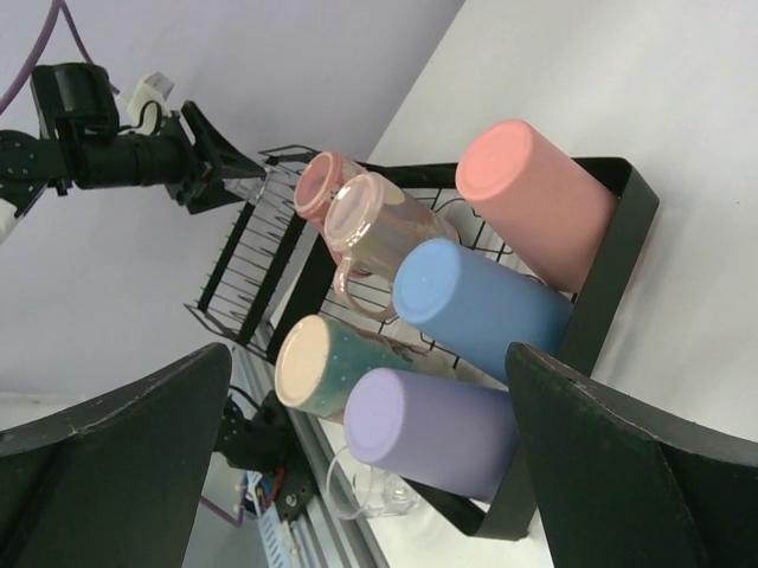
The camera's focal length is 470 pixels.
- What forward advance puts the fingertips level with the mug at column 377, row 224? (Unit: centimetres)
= 23.2
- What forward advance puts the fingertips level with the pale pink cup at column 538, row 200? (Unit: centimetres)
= 14.9
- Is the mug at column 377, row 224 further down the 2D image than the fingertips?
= no
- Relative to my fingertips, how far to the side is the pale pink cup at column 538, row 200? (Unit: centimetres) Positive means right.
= 10.5
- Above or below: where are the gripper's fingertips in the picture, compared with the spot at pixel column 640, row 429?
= above
